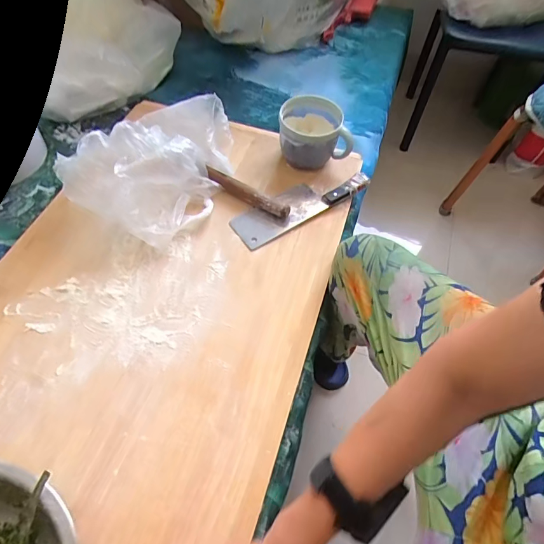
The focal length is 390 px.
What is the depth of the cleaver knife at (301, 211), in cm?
70.8
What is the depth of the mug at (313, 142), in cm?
74.4
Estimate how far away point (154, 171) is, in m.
0.604
